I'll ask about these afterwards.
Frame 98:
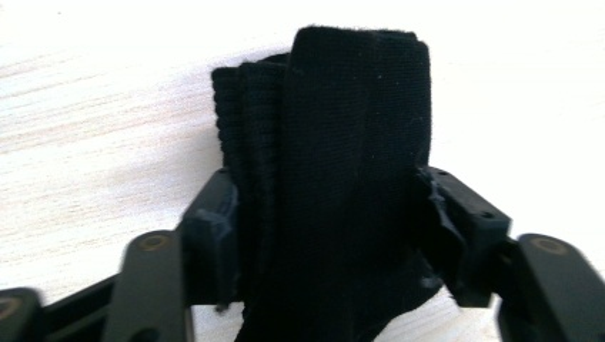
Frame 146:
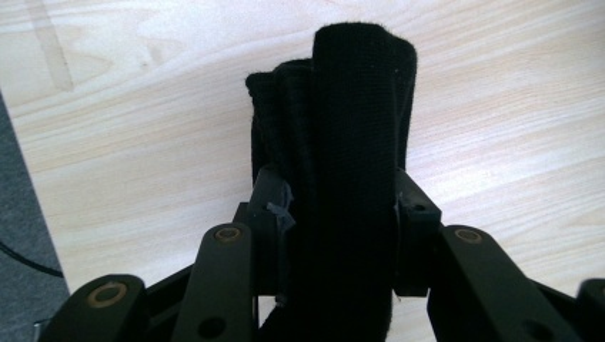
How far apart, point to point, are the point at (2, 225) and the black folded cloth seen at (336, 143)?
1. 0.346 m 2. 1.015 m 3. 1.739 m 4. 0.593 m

2. 1.015 m

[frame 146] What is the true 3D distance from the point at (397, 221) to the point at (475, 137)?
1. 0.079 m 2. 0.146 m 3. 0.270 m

2. 0.146 m

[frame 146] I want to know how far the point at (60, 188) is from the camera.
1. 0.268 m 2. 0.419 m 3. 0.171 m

3. 0.171 m

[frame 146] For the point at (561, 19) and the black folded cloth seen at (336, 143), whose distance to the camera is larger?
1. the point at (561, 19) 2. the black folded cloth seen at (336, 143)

1. the point at (561, 19)

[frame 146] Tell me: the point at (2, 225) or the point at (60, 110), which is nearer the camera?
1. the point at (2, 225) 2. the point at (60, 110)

2. the point at (60, 110)

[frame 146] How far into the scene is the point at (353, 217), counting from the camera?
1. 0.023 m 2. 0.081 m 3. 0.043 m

2. 0.081 m

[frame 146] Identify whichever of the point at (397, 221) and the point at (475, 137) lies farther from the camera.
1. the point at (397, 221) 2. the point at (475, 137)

2. the point at (475, 137)

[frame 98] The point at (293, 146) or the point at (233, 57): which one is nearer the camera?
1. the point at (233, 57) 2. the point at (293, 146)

2. the point at (293, 146)

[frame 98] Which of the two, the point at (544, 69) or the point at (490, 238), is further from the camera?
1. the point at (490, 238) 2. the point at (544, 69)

2. the point at (544, 69)

